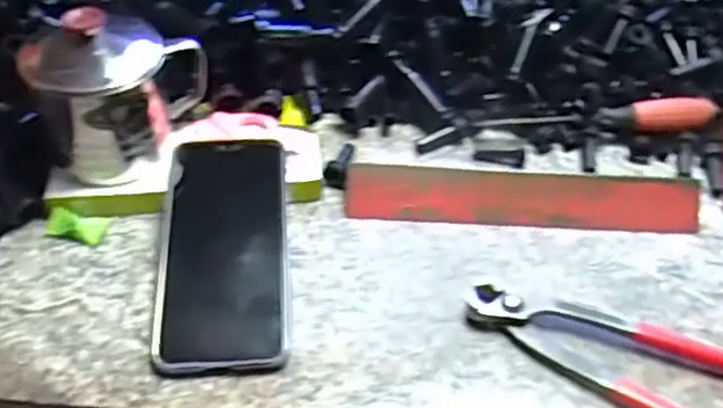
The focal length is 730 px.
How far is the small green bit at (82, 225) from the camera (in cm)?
45.7
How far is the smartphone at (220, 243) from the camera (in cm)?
43.7
